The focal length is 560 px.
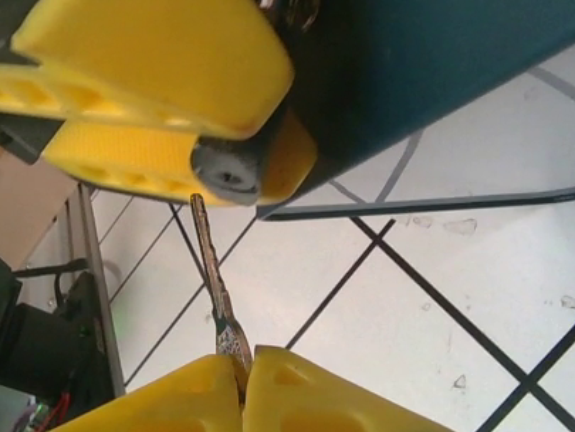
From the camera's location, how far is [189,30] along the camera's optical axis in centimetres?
8.0

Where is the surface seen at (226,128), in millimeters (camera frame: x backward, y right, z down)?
(-86, -10, -14)

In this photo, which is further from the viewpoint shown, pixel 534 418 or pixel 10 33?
pixel 534 418

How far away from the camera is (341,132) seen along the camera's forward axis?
107 millimetres

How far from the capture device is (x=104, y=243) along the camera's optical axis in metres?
0.547

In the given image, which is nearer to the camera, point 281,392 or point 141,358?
point 281,392

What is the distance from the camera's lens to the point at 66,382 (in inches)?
16.66

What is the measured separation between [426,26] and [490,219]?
0.581ft

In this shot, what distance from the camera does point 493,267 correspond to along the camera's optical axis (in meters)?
0.233

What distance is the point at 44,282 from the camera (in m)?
0.595

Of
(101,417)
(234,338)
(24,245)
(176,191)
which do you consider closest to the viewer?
(101,417)

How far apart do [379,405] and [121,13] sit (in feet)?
0.209

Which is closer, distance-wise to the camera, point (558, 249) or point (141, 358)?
point (558, 249)

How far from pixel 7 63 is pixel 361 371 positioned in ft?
0.694

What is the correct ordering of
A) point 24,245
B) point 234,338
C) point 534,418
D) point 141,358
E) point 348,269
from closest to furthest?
point 234,338 < point 534,418 < point 348,269 < point 141,358 < point 24,245

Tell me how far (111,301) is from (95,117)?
409 mm

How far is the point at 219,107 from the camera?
0.084m

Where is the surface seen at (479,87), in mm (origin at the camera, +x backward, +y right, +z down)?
(-72, 24, -16)

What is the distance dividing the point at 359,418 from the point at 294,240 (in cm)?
25.9

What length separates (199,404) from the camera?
7.3 cm

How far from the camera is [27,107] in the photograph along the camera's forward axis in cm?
9.8

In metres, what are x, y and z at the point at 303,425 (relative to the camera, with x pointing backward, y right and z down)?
(-0.073, 0.002, 0.026)
